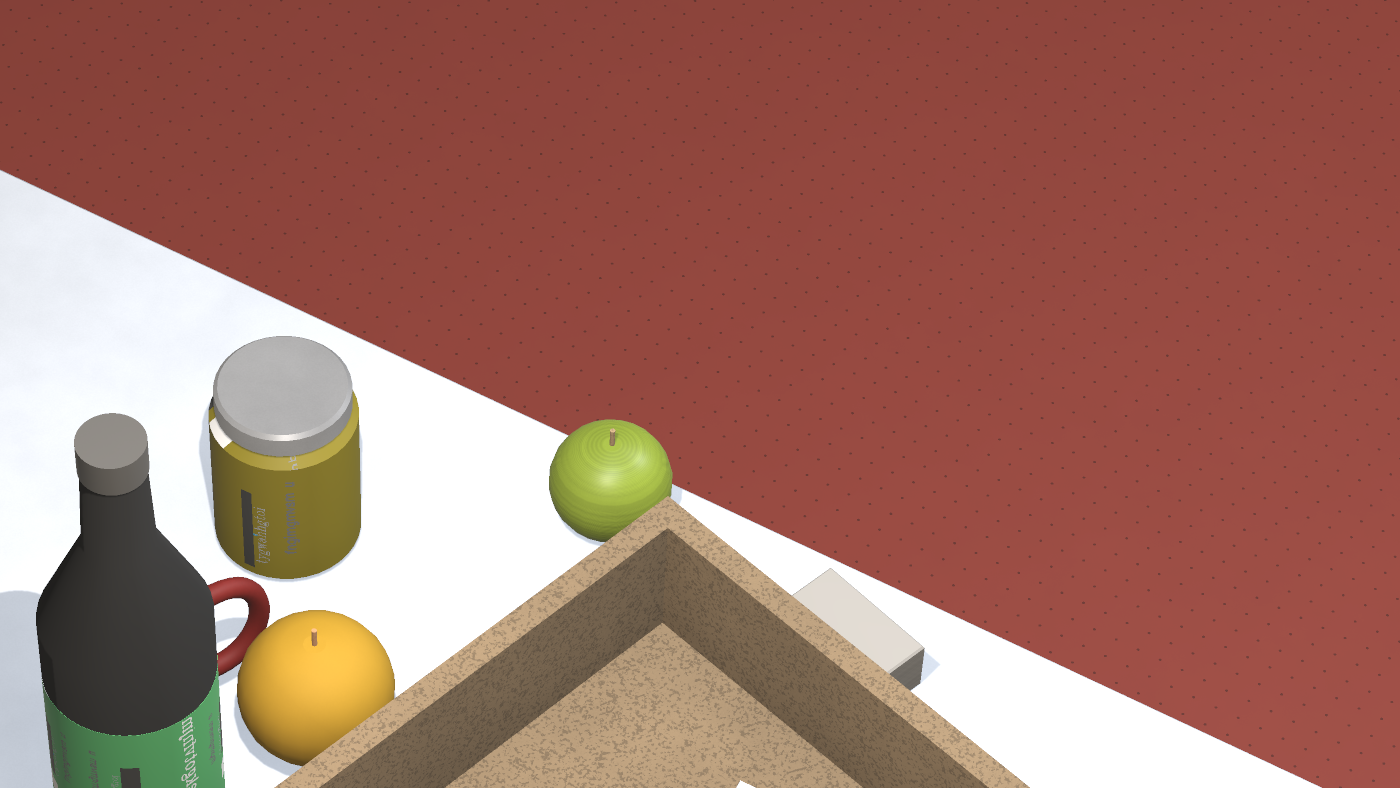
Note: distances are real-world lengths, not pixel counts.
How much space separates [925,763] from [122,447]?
0.427 meters

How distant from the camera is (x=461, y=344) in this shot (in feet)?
10.399

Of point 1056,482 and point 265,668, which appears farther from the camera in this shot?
point 1056,482

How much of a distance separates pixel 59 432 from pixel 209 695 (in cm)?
32.4

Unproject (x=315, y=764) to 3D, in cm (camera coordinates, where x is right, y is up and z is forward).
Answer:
(-17.2, -16.5, 210.7)

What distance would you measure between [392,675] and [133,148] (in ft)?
3.808

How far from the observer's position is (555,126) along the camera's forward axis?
330.5 cm

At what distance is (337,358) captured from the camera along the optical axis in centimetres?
222.1

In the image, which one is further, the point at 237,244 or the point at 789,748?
the point at 237,244

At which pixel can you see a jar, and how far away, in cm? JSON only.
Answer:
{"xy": [285, 457], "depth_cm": 220.1}

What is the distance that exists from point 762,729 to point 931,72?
1.207 m

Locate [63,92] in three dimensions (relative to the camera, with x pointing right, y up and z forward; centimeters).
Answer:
(-44.6, 21.1, 330.8)

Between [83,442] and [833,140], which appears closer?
[83,442]

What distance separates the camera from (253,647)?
2173mm

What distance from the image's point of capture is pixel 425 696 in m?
2.134

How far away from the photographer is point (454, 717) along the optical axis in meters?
2.156

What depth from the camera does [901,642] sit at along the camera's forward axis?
222.3 centimetres

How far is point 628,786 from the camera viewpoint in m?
2.195
